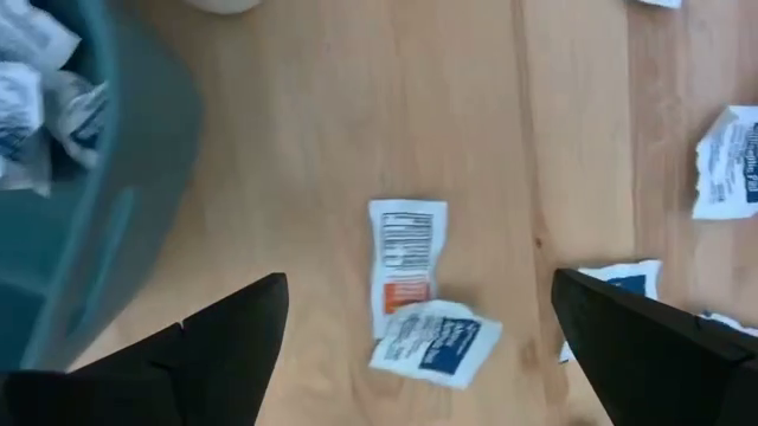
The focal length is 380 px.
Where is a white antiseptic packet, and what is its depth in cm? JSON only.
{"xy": [727, 147], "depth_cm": 16.2}
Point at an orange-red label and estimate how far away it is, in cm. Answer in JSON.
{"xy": [404, 294], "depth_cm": 17.4}
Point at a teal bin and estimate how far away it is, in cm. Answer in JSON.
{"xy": [83, 236], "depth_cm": 8.5}
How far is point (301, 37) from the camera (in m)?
0.148
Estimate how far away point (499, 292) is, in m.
0.176
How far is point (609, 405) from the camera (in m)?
0.085
